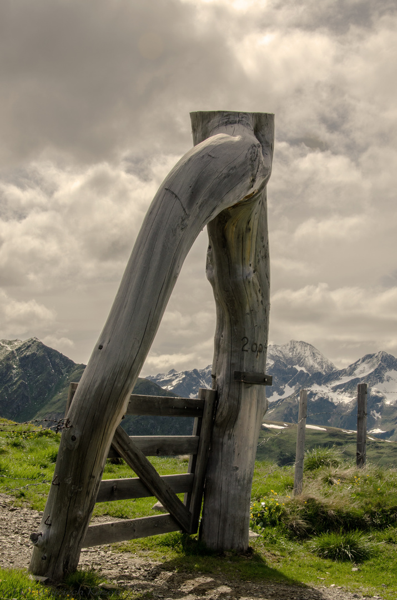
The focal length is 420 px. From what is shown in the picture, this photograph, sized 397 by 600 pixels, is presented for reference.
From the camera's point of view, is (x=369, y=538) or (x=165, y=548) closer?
(x=165, y=548)

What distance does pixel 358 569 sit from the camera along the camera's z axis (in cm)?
569

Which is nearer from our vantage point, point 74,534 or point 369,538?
point 74,534

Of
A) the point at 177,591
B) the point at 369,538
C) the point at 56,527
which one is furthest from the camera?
the point at 369,538

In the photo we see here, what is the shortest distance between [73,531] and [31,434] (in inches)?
362

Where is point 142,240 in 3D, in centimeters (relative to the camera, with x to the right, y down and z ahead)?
(-51, -55, 386)

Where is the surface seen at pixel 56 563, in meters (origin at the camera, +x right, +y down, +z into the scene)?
(-1.20, 2.21, 3.53)

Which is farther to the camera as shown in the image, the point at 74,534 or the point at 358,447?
the point at 358,447

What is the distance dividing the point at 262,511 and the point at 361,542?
1.67 meters

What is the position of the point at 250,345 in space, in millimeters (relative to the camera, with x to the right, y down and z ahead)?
(749, 665, 6086)

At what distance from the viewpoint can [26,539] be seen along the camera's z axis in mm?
5383

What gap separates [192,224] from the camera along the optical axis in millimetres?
4066

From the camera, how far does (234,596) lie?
167 inches

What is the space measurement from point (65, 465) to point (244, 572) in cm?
293

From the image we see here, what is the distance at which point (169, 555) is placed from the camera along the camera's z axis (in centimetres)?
541

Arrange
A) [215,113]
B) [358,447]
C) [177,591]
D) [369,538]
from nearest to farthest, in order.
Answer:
[177,591] → [215,113] → [369,538] → [358,447]

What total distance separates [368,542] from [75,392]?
212 inches

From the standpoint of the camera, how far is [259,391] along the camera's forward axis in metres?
6.21

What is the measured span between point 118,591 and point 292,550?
10.9 feet

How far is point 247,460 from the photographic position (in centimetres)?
589

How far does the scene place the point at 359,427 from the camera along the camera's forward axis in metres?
11.6

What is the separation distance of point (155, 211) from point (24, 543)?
444 cm

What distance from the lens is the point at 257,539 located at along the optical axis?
6539mm
